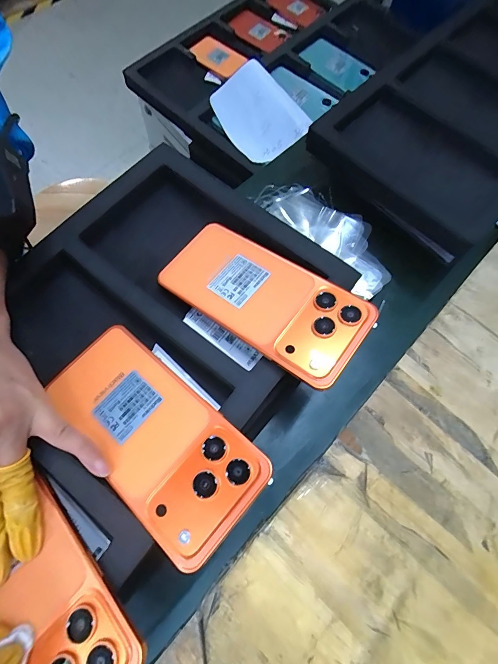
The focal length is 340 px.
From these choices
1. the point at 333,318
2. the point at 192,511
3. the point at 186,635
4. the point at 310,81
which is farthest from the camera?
the point at 310,81

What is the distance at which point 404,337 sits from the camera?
40.0cm

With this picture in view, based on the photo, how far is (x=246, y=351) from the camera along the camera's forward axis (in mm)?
268

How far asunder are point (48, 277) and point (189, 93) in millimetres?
719

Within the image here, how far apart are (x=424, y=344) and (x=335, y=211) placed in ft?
0.64

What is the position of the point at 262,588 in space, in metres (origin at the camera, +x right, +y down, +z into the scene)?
(0.012, 0.227, 0.299)

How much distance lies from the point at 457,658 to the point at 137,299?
407 mm

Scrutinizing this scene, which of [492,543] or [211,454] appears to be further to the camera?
[492,543]

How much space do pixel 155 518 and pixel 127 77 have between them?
86.8 cm

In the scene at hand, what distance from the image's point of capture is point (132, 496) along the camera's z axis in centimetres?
20.4

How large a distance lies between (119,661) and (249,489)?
0.345ft

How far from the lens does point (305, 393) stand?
368mm

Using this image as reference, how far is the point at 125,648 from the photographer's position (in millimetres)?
176

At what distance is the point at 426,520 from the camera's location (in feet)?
1.07

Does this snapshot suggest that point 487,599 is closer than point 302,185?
Yes

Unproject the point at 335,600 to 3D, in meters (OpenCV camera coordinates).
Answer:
(0.077, 0.239, 0.300)

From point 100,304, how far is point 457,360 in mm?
383

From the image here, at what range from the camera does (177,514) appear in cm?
19.8

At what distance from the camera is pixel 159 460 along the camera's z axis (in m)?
0.21

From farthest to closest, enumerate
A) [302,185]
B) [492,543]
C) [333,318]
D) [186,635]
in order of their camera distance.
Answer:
[302,185]
[492,543]
[186,635]
[333,318]

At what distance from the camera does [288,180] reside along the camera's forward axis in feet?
1.66

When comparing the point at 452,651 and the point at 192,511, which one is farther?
the point at 452,651

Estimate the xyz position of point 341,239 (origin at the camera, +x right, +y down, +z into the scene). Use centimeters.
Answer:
(11.9, -12.0, 43.7)
